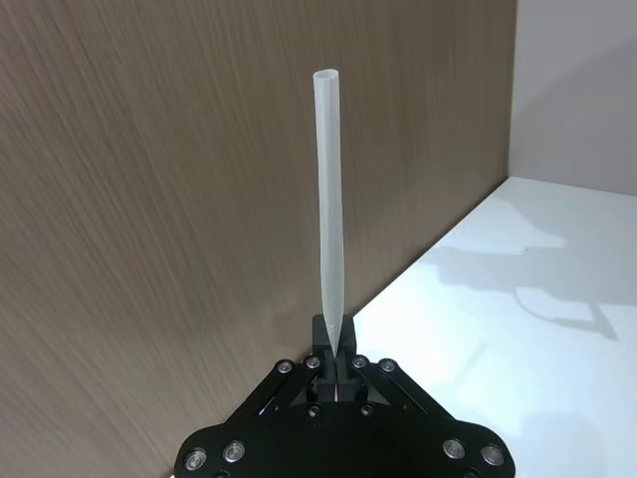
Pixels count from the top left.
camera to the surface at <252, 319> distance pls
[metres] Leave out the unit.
0.373
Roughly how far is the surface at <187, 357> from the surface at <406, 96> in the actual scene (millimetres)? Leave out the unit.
353
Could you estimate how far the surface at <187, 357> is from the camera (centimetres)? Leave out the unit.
33.3
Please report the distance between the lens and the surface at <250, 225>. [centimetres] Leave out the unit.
34.1
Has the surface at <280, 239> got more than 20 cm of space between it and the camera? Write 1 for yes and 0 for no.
1
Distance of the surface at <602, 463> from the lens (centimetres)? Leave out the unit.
29.8
